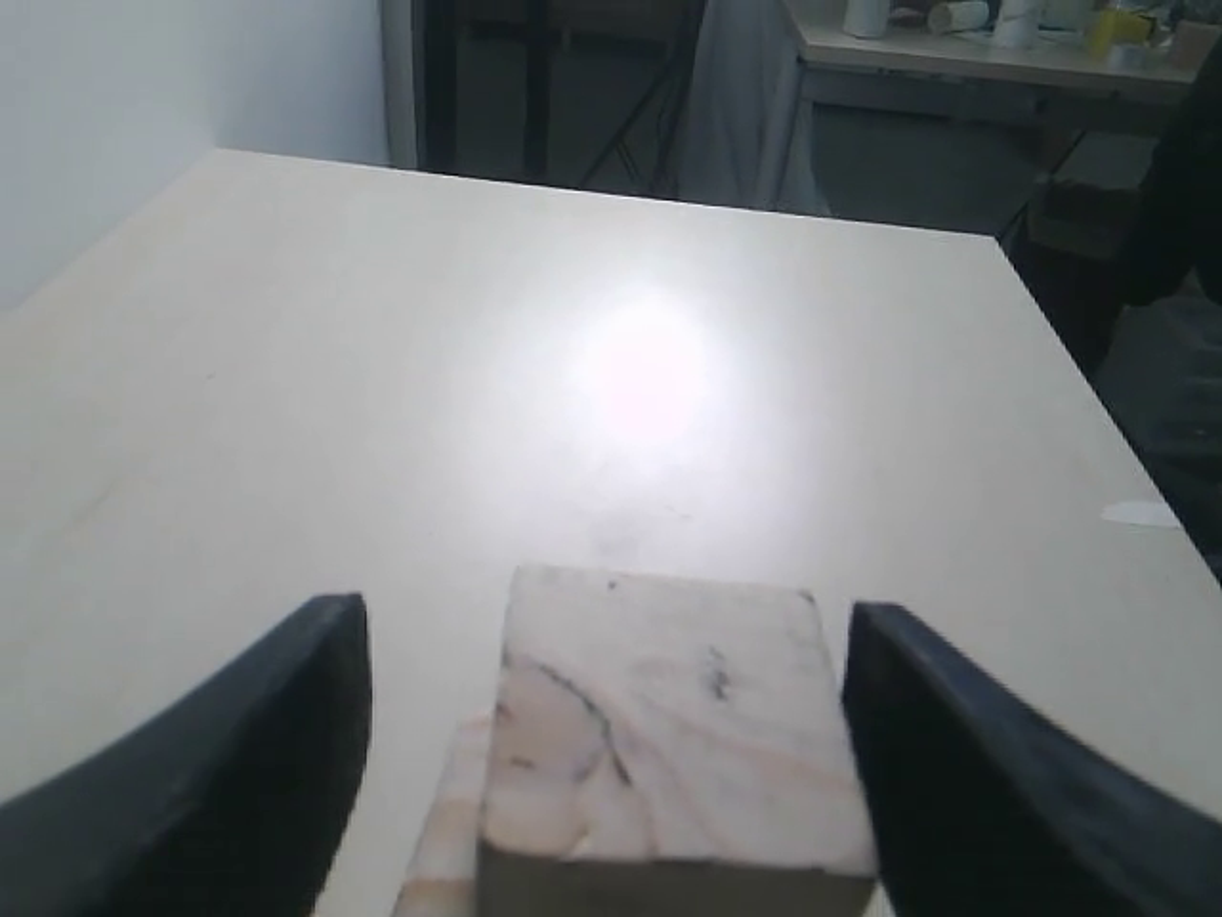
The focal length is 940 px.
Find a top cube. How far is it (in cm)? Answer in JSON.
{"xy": [659, 725], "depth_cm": 10.2}
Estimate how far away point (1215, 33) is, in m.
1.493
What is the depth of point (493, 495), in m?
0.484
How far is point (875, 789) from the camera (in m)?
0.108
